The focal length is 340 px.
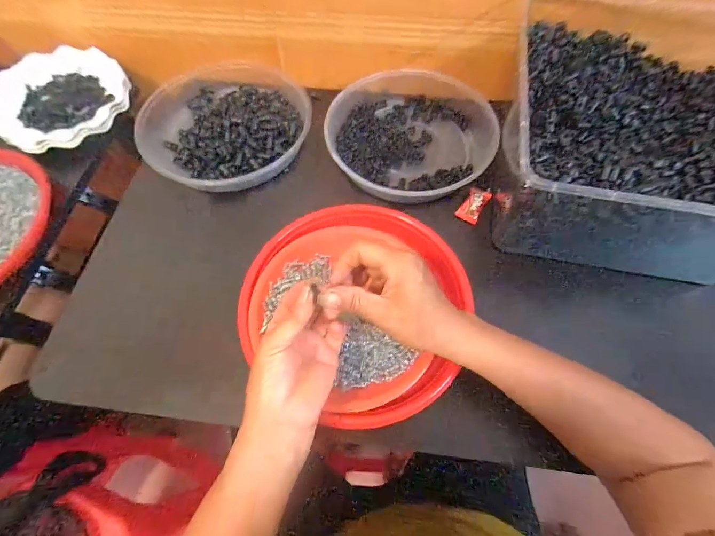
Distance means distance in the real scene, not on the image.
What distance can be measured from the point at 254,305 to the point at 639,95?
1.729 ft

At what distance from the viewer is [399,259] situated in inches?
10.19

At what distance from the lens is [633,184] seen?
1.080 ft

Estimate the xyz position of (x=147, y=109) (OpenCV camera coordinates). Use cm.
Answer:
(-30.1, -22.7, 48.3)

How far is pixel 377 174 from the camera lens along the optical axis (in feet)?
1.504

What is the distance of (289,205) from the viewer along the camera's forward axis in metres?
0.481

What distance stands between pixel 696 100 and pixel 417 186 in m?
0.350

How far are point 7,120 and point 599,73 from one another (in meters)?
0.791

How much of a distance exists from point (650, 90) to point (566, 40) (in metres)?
0.124

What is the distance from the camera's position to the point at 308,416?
0.259 metres

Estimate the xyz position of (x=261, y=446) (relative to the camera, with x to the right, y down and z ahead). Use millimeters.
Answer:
(-70, 131, 247)

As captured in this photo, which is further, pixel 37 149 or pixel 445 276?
pixel 37 149

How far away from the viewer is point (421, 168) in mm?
468

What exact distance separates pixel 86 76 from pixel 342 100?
16.30 inches

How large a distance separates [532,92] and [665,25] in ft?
0.788

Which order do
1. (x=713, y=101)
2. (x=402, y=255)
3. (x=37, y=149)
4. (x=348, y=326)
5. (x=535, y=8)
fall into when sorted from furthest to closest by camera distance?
(x=535, y=8)
(x=37, y=149)
(x=713, y=101)
(x=348, y=326)
(x=402, y=255)

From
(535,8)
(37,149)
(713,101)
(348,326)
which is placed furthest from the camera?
(535,8)

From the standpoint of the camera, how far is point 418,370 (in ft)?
1.065

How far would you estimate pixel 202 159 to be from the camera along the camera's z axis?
458 mm

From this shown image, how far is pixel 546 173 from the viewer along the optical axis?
33.7cm

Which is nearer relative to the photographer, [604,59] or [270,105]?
[604,59]

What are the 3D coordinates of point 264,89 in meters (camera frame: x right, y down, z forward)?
(-0.151, -0.288, 0.546)

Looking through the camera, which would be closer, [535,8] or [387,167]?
[387,167]
